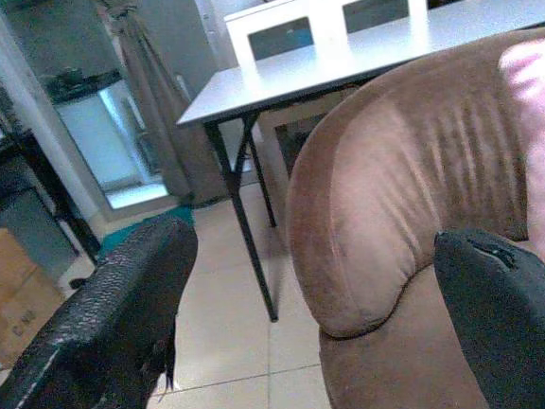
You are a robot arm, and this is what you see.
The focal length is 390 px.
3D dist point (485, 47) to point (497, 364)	78 cm.
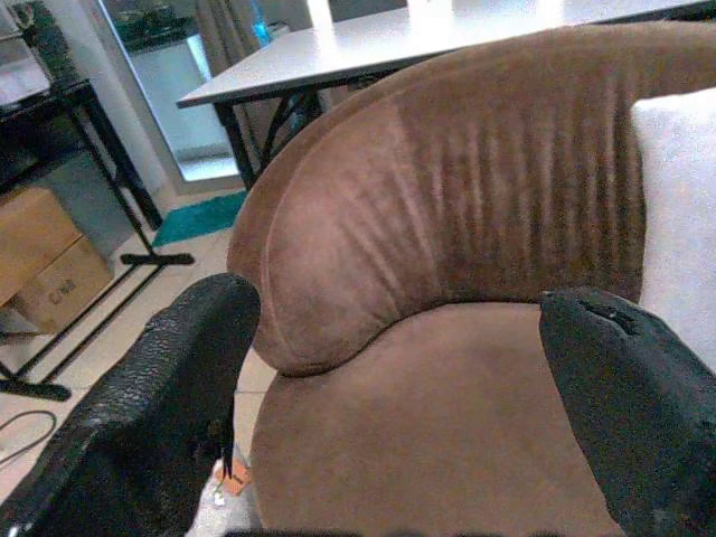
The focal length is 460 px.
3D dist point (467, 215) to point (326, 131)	24 cm.
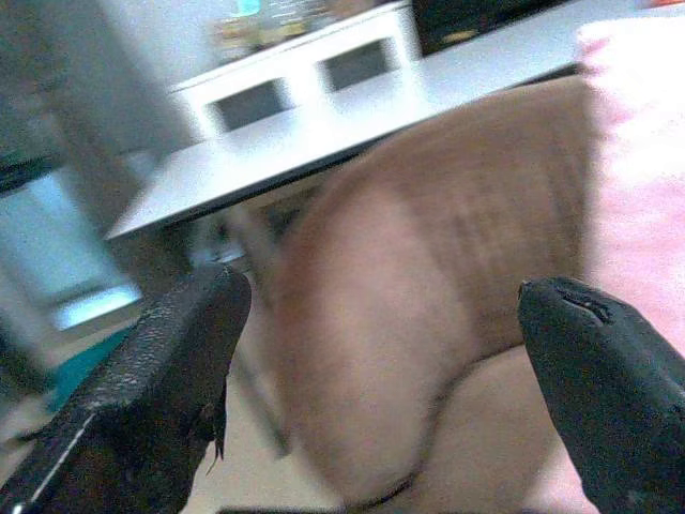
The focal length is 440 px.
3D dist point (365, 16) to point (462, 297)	95 cm.
